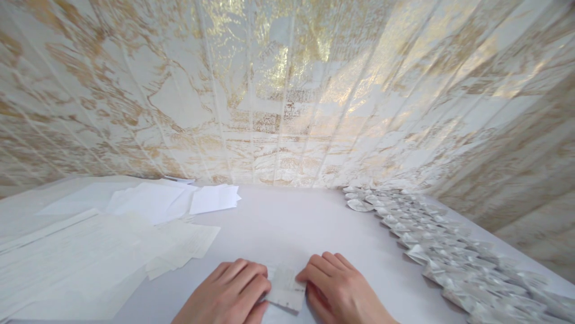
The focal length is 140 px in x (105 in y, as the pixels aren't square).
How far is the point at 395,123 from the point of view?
1.118ft

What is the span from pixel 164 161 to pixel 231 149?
199mm

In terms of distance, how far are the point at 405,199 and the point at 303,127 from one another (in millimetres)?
497

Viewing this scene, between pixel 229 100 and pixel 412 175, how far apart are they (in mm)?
631

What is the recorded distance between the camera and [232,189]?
42.6 cm

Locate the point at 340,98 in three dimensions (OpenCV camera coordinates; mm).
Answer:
(104, -172, 277)

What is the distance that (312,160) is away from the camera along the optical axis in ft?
1.314

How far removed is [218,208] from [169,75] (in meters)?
0.369

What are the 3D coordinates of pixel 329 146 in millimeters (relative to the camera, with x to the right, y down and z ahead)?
(112, -62, 370)

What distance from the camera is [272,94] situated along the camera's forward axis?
265 mm

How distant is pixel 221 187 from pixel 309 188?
28.5 cm

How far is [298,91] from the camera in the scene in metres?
0.263

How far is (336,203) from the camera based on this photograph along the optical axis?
0.439 meters

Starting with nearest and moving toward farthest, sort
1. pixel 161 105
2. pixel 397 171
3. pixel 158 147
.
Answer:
pixel 161 105 < pixel 158 147 < pixel 397 171

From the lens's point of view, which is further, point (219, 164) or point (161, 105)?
point (219, 164)

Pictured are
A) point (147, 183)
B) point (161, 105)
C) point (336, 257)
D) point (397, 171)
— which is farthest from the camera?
point (397, 171)

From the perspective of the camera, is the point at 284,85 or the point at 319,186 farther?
the point at 319,186

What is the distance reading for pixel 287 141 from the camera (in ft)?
1.137

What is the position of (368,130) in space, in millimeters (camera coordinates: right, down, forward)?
(199, -111, 347)

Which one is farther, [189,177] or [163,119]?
[189,177]

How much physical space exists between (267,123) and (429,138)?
0.457 metres

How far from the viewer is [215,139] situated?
0.331 meters

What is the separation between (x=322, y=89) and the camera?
0.857 feet
